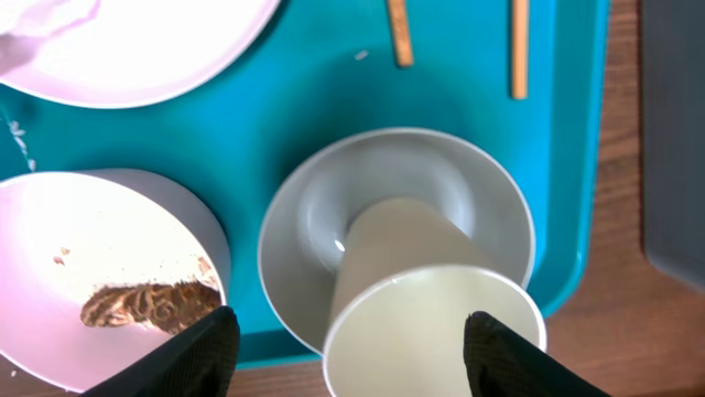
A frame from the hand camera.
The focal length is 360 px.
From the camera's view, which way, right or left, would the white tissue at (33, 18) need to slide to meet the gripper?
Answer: right
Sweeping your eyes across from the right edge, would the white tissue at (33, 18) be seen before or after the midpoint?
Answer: after
